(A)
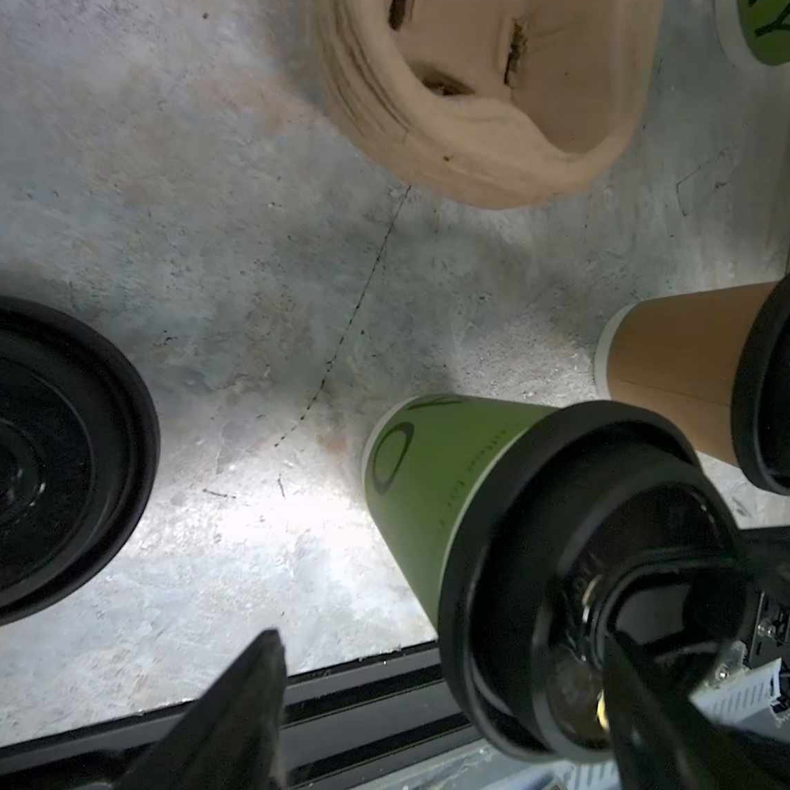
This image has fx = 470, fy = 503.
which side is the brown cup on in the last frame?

right

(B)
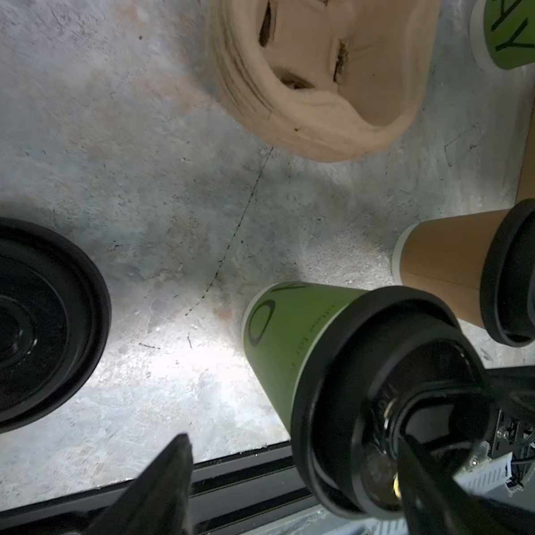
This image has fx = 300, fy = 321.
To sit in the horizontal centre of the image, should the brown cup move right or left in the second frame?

left

